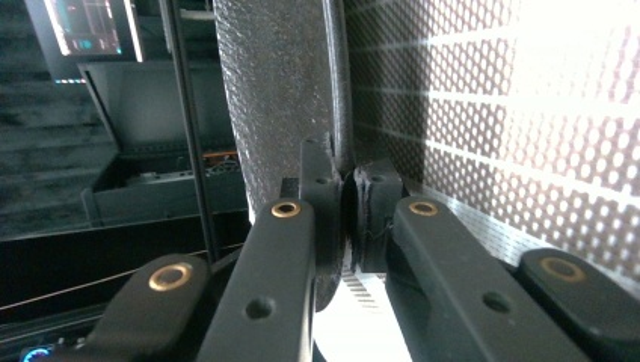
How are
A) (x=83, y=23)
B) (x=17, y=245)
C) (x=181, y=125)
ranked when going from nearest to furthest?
1. (x=17, y=245)
2. (x=83, y=23)
3. (x=181, y=125)

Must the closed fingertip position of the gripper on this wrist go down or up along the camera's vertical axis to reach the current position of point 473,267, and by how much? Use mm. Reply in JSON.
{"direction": "down", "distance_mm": 20}

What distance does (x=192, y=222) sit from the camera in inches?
51.28

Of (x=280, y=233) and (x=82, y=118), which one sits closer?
(x=280, y=233)

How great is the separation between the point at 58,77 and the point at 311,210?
1810 mm

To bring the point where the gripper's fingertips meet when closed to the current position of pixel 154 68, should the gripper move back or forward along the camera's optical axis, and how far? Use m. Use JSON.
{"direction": "forward", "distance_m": 1.343}

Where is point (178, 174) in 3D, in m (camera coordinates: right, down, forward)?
(-0.796, -0.041, 1.838)

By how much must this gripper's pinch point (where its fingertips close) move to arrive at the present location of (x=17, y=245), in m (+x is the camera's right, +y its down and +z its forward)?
(-1.089, 0.233, 1.057)

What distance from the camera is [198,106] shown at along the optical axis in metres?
1.71

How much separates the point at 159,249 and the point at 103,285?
0.858ft

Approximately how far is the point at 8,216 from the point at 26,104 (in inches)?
25.08

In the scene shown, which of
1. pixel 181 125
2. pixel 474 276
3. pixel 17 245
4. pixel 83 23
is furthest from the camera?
pixel 181 125

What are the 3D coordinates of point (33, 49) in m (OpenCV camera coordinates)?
(-1.426, -0.660, 1.621)

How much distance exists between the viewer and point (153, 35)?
153.2 centimetres

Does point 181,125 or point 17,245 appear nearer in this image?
point 17,245

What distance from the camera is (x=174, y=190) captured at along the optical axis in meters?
1.40

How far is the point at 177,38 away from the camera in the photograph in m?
0.97

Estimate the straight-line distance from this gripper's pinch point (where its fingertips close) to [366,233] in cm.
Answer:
2.7

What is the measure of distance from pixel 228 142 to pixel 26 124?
3.442 feet

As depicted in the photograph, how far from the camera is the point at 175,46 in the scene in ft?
3.18

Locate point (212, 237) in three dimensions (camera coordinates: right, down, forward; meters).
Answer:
(-0.357, 0.185, 1.078)

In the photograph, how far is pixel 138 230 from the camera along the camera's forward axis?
49.71 inches

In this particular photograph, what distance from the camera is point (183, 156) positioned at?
186.3 centimetres

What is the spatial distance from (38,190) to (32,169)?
0.12m

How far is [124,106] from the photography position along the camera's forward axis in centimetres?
158.8

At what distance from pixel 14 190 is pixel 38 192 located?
107 millimetres

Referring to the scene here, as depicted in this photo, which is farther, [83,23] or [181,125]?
[181,125]
